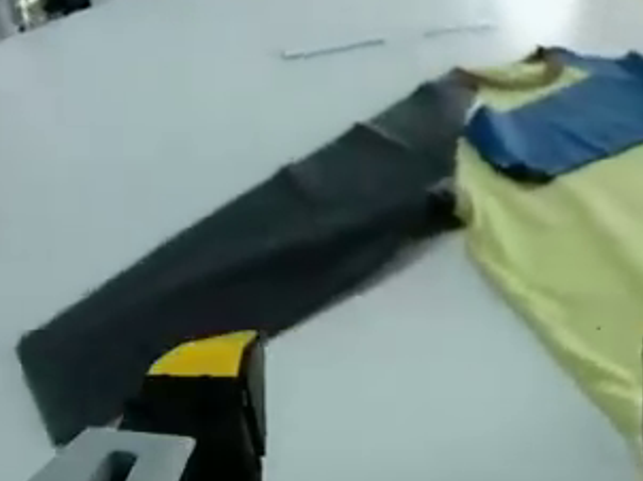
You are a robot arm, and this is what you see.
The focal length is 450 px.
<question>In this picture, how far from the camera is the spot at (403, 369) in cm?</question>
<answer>21.3 cm</answer>
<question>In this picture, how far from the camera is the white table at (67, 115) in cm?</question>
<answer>47.2 cm</answer>
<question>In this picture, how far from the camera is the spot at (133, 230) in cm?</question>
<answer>31.0 cm</answer>
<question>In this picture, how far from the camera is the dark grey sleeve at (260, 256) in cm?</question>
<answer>26.9 cm</answer>
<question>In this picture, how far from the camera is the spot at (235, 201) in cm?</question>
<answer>31.5 cm</answer>
